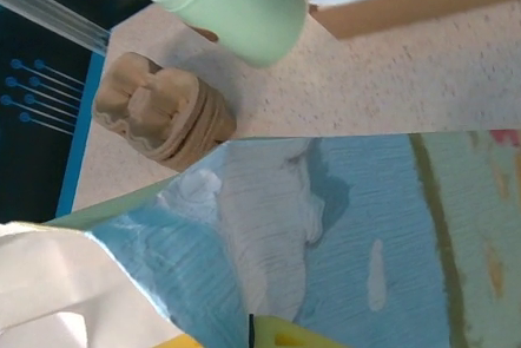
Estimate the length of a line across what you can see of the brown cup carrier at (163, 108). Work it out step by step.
Real size ≈ 10.5 cm
Endpoints: (136, 150), (188, 72)
Apparent size = √((188 − 136)² + (150 − 72)²) = 94 px
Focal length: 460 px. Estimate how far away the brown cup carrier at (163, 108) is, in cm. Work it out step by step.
Depth = focal length × real size / apparent size = 460 × 10.5 / 94 = 51.4 cm
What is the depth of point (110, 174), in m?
0.748
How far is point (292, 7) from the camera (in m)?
0.527
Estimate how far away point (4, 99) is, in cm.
82.3
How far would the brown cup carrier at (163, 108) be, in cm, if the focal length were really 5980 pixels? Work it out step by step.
Depth = focal length × real size / apparent size = 5980 × 10.5 / 94 = 668.0 cm
